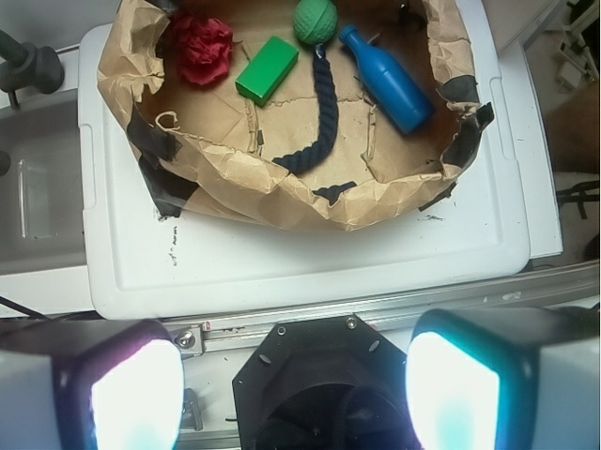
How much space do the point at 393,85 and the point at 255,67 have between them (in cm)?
12.1

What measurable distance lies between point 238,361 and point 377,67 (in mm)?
282

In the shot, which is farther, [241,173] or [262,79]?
[262,79]

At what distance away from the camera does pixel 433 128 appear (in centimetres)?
26.6

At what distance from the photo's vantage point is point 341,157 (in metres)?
0.28

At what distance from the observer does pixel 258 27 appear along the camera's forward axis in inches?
11.17

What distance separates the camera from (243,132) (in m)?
0.28

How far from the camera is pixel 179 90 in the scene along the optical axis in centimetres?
27.5

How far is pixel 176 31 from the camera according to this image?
25.4 centimetres

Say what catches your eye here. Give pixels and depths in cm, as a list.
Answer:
- green block (268, 67): 27.1 cm

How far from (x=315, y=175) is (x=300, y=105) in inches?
2.68

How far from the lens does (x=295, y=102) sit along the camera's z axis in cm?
28.5

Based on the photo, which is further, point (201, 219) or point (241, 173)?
point (201, 219)

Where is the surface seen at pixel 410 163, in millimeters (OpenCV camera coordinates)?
(114, -60, 279)

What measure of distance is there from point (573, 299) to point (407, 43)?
0.29 m

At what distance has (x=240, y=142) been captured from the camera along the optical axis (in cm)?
28.0

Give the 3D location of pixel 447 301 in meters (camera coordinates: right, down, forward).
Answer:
(0.145, 0.064, 0.271)
